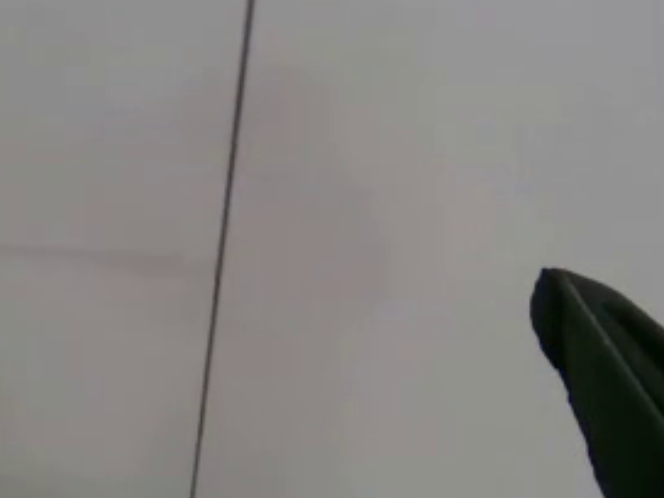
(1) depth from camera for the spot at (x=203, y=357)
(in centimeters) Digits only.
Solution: 38.3
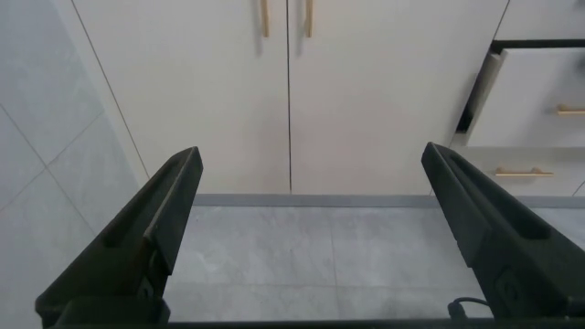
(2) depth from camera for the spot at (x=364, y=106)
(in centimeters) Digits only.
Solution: 68.2
